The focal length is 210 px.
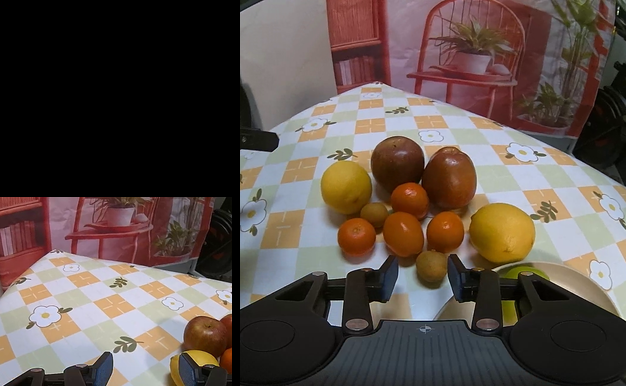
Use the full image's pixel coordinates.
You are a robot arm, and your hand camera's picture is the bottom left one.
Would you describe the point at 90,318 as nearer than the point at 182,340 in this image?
No

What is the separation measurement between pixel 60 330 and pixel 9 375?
0.109 metres

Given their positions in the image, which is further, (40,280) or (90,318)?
(40,280)

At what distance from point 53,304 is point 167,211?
2.821ft

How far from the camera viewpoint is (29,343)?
282 mm

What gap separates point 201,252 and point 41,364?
57.31 inches

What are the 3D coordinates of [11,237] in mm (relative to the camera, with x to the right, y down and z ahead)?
(-368, -189, 633)

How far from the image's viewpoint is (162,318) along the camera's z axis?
0.354 metres

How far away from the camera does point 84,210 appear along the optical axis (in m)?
0.756

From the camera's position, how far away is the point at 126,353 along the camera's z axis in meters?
0.282

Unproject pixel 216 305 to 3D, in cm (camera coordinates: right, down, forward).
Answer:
(21.5, 2.8, 40.1)

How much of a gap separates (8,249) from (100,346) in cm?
55.4

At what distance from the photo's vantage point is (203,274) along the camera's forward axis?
4.845ft

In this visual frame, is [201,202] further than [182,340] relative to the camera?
Yes

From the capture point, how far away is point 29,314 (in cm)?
33.4

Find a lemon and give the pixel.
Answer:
[199,357]

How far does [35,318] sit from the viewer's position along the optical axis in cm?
32.9

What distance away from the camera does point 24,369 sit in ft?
0.799
